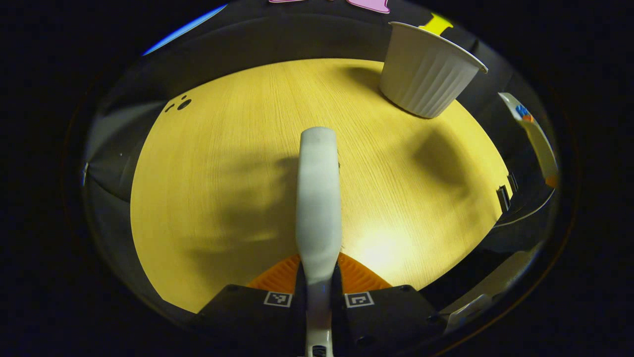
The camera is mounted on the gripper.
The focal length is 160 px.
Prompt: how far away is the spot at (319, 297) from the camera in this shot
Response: 85 mm

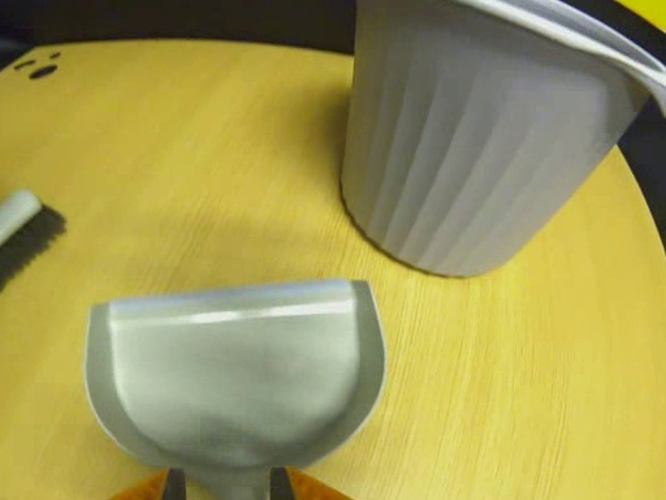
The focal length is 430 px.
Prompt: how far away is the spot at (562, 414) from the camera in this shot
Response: 283 mm

